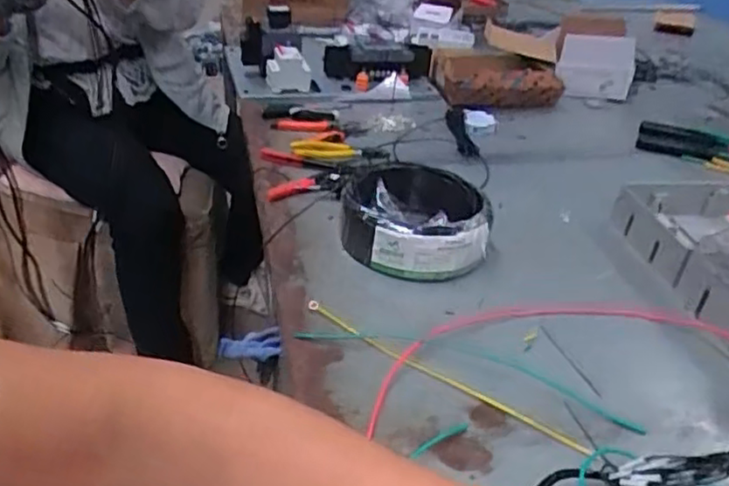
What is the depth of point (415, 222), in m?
0.862
